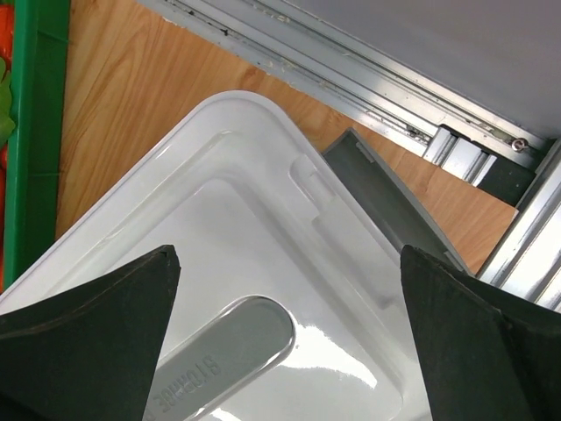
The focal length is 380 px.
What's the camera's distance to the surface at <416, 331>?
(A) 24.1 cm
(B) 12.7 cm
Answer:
B
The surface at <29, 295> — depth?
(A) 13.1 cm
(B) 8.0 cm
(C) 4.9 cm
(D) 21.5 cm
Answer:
D
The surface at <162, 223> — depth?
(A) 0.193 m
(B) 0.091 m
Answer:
A
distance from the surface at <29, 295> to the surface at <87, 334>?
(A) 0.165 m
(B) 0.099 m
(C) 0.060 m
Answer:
A
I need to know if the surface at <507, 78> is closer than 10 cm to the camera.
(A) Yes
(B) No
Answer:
B
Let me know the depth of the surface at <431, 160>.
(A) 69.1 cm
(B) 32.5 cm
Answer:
B
